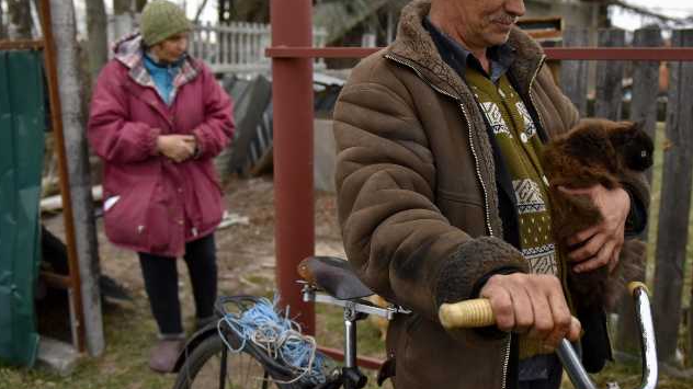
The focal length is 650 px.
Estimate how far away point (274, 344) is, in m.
1.942
